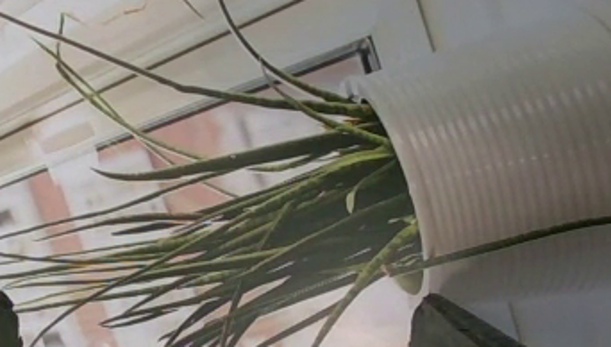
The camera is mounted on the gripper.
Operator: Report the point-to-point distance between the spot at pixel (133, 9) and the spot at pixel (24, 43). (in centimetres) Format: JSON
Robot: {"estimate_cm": 4.8}
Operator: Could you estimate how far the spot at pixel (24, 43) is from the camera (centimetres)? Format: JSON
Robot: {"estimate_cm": 21.2}
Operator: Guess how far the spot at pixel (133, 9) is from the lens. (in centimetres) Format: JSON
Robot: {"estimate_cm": 18.2}
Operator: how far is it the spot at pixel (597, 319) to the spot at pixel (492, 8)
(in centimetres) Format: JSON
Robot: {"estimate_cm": 5.5}
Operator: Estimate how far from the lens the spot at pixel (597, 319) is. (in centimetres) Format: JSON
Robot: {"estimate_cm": 13.5}
